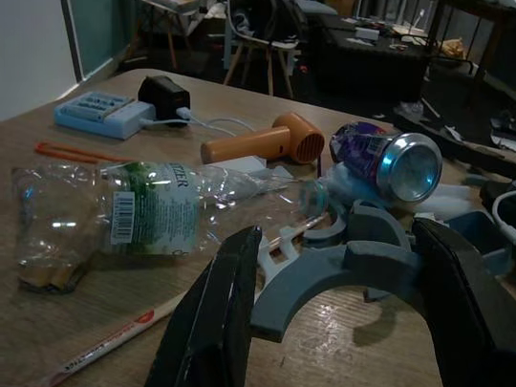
Next: overall length of the can at (x=399, y=163). Use millimetres.
100 mm.
Confirm or deny: the can at (x=399, y=163) is wider than 100 mm.
No.
i need the depth for the can at (x=399, y=163)
Use millimetres.
307 mm.
